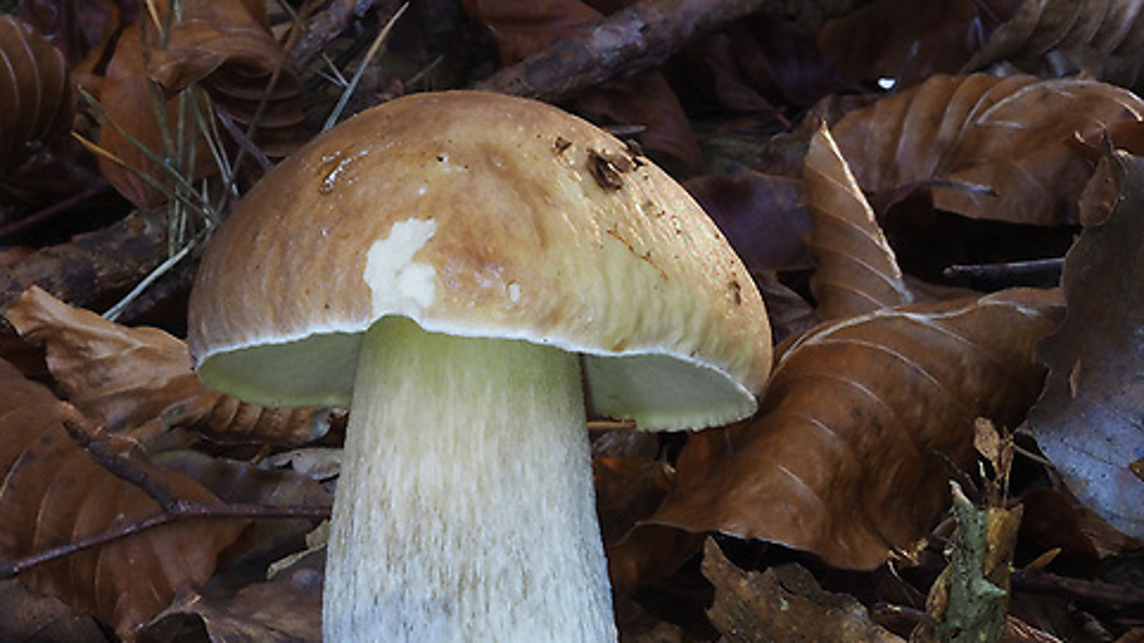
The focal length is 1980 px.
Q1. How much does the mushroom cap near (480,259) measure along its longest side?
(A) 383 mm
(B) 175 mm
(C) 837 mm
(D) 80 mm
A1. D

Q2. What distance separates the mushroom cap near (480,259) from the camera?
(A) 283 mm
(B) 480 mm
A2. A

